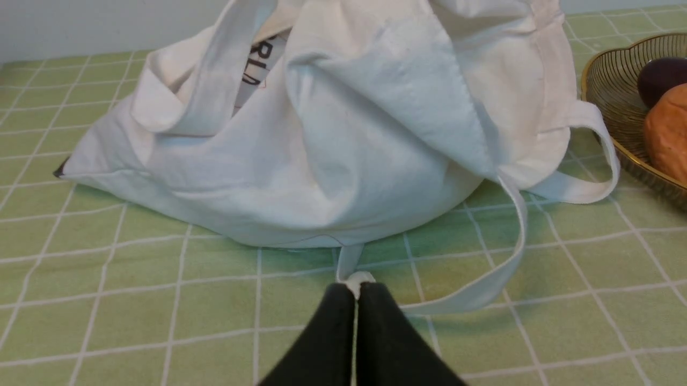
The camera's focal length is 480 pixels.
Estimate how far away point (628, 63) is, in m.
0.431
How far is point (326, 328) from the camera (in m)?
0.091
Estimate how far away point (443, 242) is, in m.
0.321
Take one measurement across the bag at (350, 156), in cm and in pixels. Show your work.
Physical span ≈ 36.2 cm
Edges: (71, 156), (616, 156)
Span in pixels = 616 − 71 = 545 px
